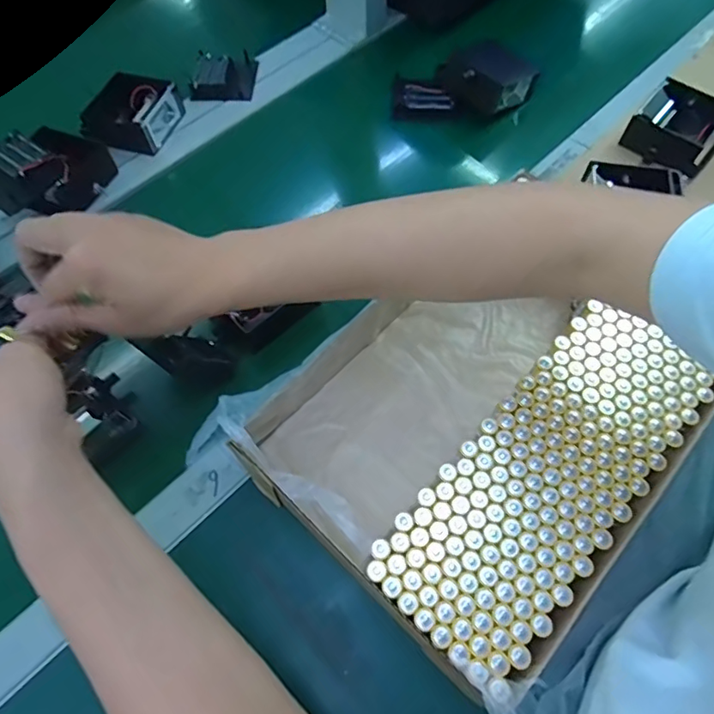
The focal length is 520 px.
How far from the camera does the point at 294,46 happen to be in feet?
2.301

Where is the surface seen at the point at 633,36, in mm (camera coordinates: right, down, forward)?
(510, -590, 960)

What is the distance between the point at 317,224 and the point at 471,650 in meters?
0.290

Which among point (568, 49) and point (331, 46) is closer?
point (331, 46)

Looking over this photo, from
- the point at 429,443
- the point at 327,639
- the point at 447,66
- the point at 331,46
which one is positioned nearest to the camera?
the point at 327,639

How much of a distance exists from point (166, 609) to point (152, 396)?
0.247 metres

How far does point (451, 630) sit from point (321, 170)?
2.848 ft

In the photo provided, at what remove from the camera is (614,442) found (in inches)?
15.30

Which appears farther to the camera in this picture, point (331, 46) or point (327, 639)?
point (331, 46)

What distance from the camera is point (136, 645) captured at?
28.3 centimetres

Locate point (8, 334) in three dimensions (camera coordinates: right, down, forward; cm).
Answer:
(-24.7, -1.6, 36.8)

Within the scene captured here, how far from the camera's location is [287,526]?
414 millimetres

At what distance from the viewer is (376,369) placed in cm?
46.7

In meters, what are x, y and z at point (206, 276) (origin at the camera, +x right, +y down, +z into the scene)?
(-0.101, -0.054, 0.348)

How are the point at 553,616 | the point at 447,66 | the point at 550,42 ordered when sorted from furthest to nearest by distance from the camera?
the point at 550,42, the point at 447,66, the point at 553,616

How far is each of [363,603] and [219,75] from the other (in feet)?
2.043

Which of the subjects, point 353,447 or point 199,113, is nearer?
point 353,447

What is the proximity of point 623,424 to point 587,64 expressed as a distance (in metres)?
0.833

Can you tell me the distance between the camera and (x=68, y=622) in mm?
278

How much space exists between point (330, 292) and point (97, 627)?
0.241 meters

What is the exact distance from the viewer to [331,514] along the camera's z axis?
0.408 m

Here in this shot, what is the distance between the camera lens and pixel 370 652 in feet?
1.236

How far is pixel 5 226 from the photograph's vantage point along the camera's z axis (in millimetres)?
584
